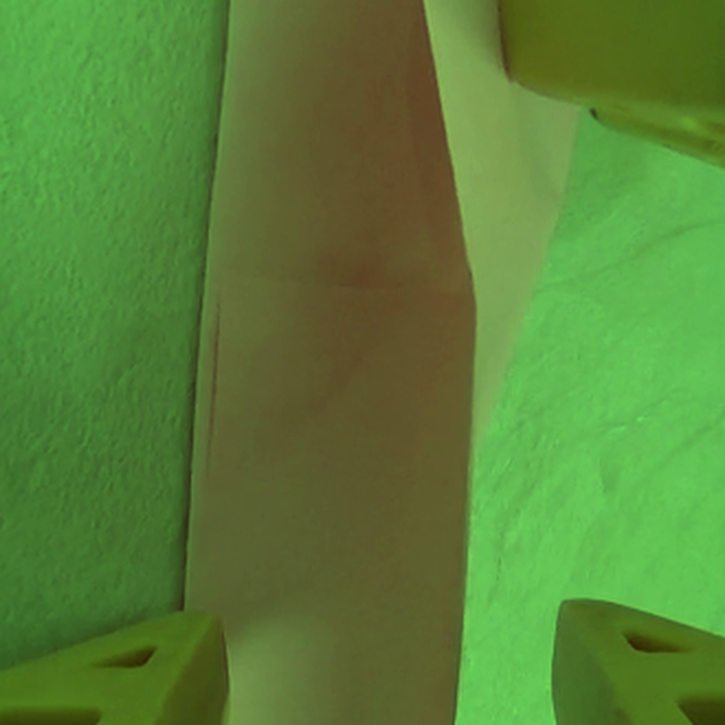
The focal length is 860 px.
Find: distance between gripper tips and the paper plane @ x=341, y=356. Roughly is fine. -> roughly 4 cm
